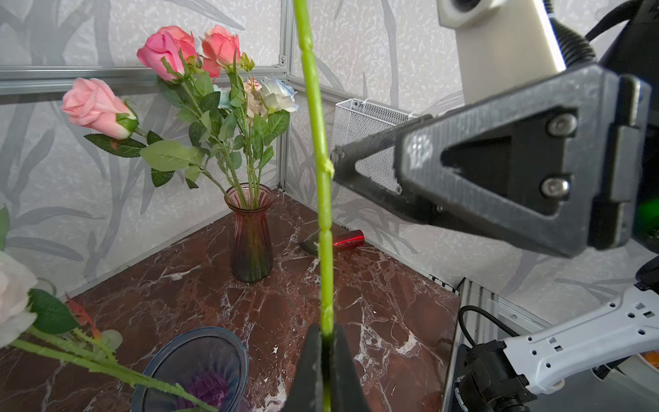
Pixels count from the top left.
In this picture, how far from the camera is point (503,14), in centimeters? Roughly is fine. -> Roughly 11cm.
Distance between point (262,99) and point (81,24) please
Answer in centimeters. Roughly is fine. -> Roughly 30cm.
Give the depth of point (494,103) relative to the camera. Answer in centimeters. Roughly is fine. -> Roughly 8cm.
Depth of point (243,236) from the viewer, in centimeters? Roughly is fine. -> Roughly 51cm.
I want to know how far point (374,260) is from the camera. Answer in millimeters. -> Roughly 697mm.
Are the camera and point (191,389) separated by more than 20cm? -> Yes.
